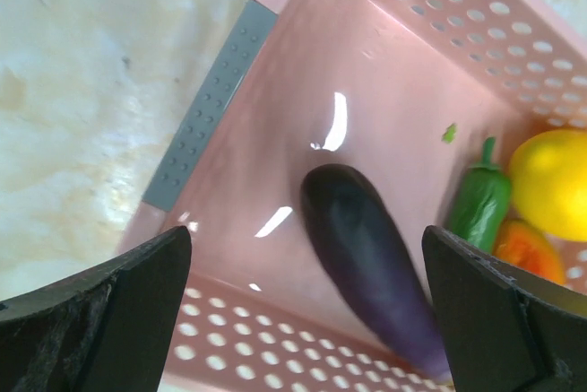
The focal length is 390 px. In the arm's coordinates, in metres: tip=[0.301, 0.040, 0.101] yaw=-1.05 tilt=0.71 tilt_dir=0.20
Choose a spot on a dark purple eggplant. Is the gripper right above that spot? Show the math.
Dark purple eggplant: pixel (359, 248)
Going straight down, the gripper lands at: (270, 186)
Gap right in the picture ≈ 0.039 m
Gap up in the picture ≈ -0.026 m
Picture right, in the arm's axes = (cos(yaw), sin(yaw)) = (cos(-1.05), sin(-1.05)) = (0.498, -0.867)
Picture up, in the arm's axes = (-sin(yaw), cos(yaw)) = (0.867, 0.498)
Move = gap right × picture right + gap up × picture up = 0.039 × (0.498, -0.867) + (-0.026) × (0.867, 0.498) = (-0.003, -0.047) m
New position = tip + move = (0.301, 0.040) + (-0.003, -0.047) = (0.298, -0.007) m
Length of the move = √((-0.003)² + (-0.047)²) = 0.047 m
Lined up (within 0.02 m)? 0.047 ≥ 0.02, so no
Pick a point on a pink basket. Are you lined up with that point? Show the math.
Pink basket: pixel (412, 48)
Going straight down, the gripper lands at: (270, 186)
Gap right in the picture ≈ 0.088 m
Gap up in the picture ≈ 0.081 m
Picture right, in the arm's axes = (cos(yaw), sin(yaw)) = (cos(-1.05), sin(-1.05)) = (0.498, -0.867)
Picture up, in the arm's axes = (-sin(yaw), cos(yaw)) = (0.867, 0.498)
Move = gap right × picture right + gap up × picture up = 0.088 × (0.498, -0.867) + 0.081 × (0.867, 0.498) = (0.114, -0.036) m
New position = tip + move = (0.301, 0.040) + (0.114, -0.036) = (0.415, 0.004) m
Length of the move = √(0.114² + (-0.036)²) = 0.120 m
Lined up (within 0.02 m)? 0.120 ≥ 0.02, so no
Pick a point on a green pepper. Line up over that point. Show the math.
Green pepper: pixel (481, 201)
Going straight down, the gripper lands at: (270, 186)
Gap right in the picture ≈ 0.127 m
Gap up in the picture ≈ -0.010 m
Picture right, in the arm's axes = (cos(yaw), sin(yaw)) = (cos(-1.05), sin(-1.05)) = (0.498, -0.867)
Picture up, in the arm's axes = (-sin(yaw), cos(yaw)) = (0.867, 0.498)
Move = gap right × picture right + gap up × picture up = 0.127 × (0.498, -0.867) + (-0.010) × (0.867, 0.498) = (0.055, -0.115) m
New position = tip + move = (0.301, 0.040) + (0.055, -0.115) = (0.356, -0.075) m
Length of the move = √(0.055² + (-0.115)²) = 0.127 m
Lined up already (within 0.02 m)? 0.127 ≥ 0.02, so no
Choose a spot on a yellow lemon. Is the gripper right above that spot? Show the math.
Yellow lemon: pixel (578, 181)
Going straight down, the gripper lands at: (270, 186)
Gap right in the picture ≈ 0.164 m
Gap up in the picture ≈ 0.006 m
Picture right, in the arm's axes = (cos(yaw), sin(yaw)) = (cos(-1.05), sin(-1.05)) = (0.498, -0.867)
Picture up, in the arm's axes = (-sin(yaw), cos(yaw)) = (0.867, 0.498)
Move = gap right × picture right + gap up × picture up = 0.164 × (0.498, -0.867) + 0.006 × (0.867, 0.498) = (0.087, -0.139) m
New position = tip + move = (0.301, 0.040) + (0.087, -0.139) = (0.388, -0.099) m
Length of the move = √(0.087² + (-0.139)²) = 0.164 m
Lined up (within 0.02 m)? 0.164 ≥ 0.02, so no
